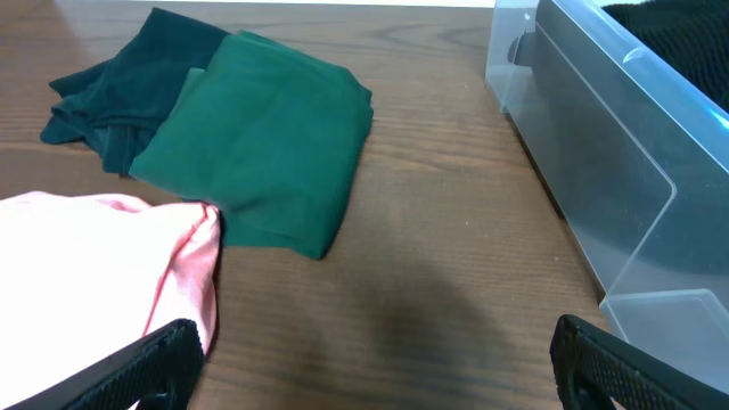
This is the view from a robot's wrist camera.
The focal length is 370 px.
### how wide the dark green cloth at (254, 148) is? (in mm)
124 mm

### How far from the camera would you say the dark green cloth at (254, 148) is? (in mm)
238 mm

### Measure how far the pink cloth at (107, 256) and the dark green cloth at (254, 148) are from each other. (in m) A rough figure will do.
0.10 m

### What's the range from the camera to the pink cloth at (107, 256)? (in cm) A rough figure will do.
20 cm

